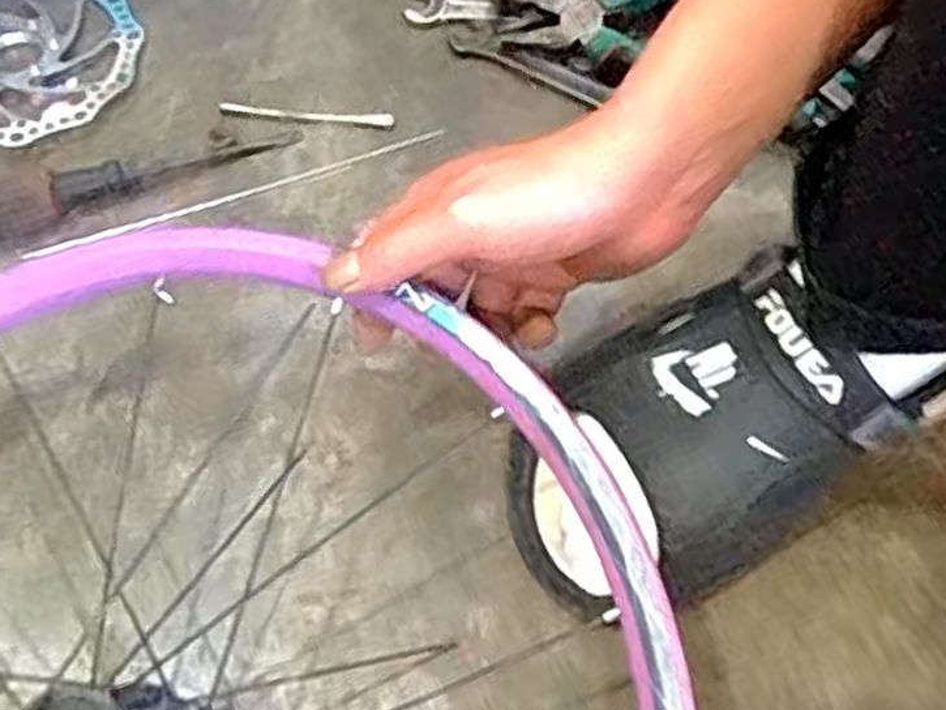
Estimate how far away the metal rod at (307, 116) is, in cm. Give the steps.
Opposite edges: (218, 110), (395, 122)
Real size ≈ 10.7 cm
Apparent size = sqrt((395 - 218)^2 + (122 - 110)^2) = 177 px
Focal length ≈ 1010 px
Distance from the camera = focal length * real size / apparent size = 1010 * 10.7 / 177 = 61.1 cm
